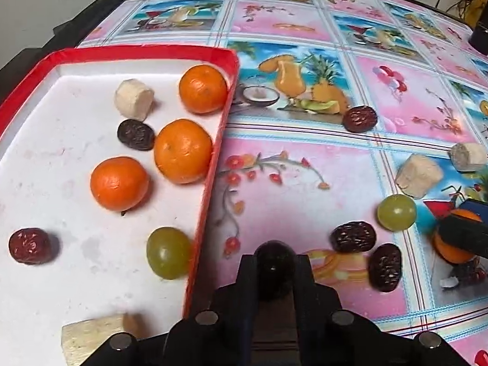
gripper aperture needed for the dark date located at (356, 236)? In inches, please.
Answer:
roughly 0.7 inches
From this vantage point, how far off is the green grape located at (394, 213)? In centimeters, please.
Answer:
roughly 16.0 centimeters
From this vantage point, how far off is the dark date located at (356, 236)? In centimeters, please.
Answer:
roughly 15.2 centimeters
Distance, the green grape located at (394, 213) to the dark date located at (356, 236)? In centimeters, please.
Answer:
roughly 3.0 centimeters
